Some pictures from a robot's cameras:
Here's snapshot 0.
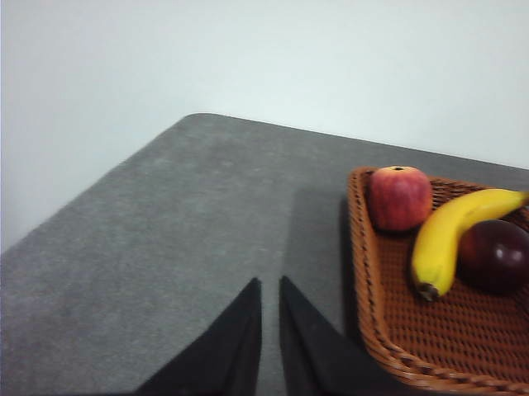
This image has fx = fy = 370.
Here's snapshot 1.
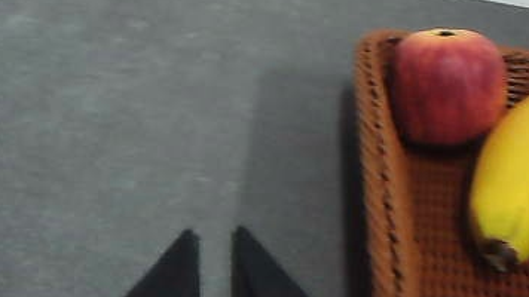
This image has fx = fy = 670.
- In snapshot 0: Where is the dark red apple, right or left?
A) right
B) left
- A
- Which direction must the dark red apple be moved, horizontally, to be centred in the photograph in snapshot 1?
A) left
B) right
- A
